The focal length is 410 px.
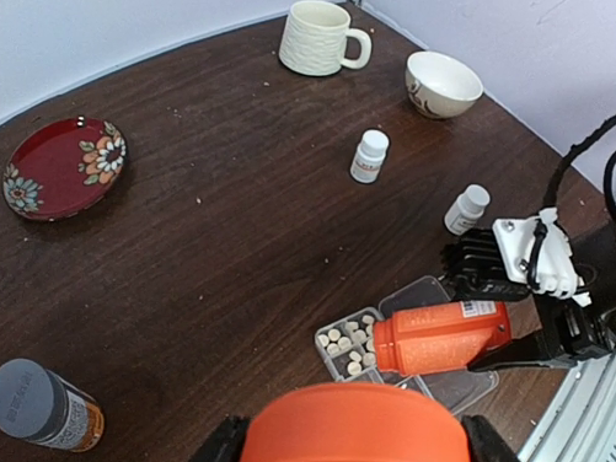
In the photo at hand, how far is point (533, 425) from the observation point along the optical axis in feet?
1.11

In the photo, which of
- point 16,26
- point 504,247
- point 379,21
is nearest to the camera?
point 504,247

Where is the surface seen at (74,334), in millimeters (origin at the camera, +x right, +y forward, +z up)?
(-218, 336, -95)

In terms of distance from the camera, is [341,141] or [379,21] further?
[379,21]

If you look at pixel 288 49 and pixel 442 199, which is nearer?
pixel 442 199

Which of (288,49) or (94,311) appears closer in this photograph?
(94,311)

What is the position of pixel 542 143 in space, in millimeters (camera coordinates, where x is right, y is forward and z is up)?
(386, 596, 146)

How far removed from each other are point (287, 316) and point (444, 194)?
0.835 ft

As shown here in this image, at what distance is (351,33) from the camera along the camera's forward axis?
0.55m

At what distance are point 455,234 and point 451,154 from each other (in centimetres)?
13.9

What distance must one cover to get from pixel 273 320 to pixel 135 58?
46.3cm

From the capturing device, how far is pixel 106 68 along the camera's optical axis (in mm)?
556

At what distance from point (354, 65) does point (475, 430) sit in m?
0.59

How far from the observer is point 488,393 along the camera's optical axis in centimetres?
35.6

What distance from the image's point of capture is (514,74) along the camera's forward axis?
25.45 inches

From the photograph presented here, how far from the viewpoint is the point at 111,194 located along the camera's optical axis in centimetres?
42.6

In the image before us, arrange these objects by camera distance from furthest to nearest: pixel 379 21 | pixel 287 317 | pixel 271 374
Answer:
1. pixel 379 21
2. pixel 287 317
3. pixel 271 374

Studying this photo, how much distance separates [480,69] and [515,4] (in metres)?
0.15

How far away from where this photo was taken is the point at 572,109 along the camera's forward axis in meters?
0.59

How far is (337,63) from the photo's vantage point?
23.21 inches

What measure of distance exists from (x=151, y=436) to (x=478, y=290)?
0.28 meters

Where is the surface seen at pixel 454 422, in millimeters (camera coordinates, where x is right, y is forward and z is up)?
(29, 74, -39)

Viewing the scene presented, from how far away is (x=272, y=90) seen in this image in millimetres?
561
